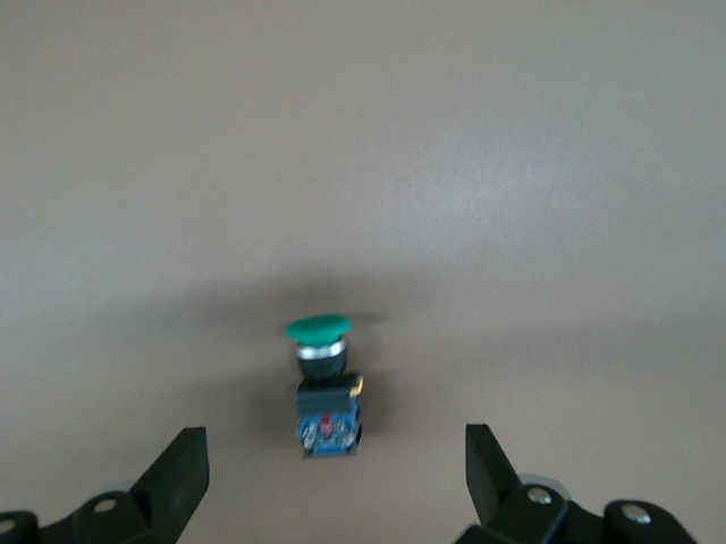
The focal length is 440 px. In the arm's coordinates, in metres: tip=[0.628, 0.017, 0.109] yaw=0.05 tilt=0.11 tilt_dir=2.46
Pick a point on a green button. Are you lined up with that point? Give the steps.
Green button: at (315, 331)
Spot straight below the gripper: (362, 360)
Error right in the image ≈ -0.025 m
Error up in the image ≈ 0.022 m
Image right, in the arm's axes = (cos(yaw), sin(yaw)) = (cos(0.05), sin(0.05)) = (0.999, 0.050)
Image up, in the arm's axes = (-sin(yaw), cos(yaw)) = (-0.050, 0.999)
Move = error right · image right + error up · image up = -0.025 · (0.999, 0.050) + 0.022 · (-0.050, 0.999) = (-0.026, 0.021) m
Goal = tip + move = (0.628, 0.017) + (-0.026, 0.021) = (0.602, 0.038) m
Distance to move = √((-0.026)² + 0.021²) = 0.033 m
Lined up (within 0.02 m)? 0.033 ≥ 0.02, so no
